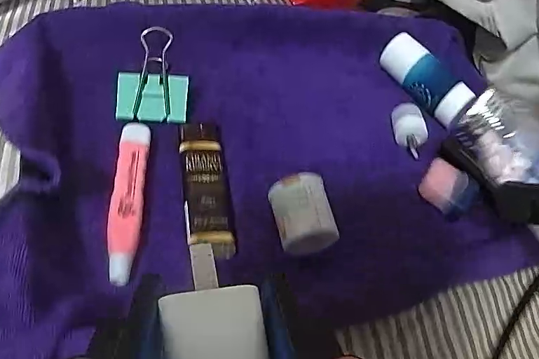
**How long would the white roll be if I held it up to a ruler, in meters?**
0.040 m

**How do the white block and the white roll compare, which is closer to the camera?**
The white block

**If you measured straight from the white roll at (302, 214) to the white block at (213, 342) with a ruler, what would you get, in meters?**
0.111 m

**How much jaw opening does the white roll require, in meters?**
0.028 m

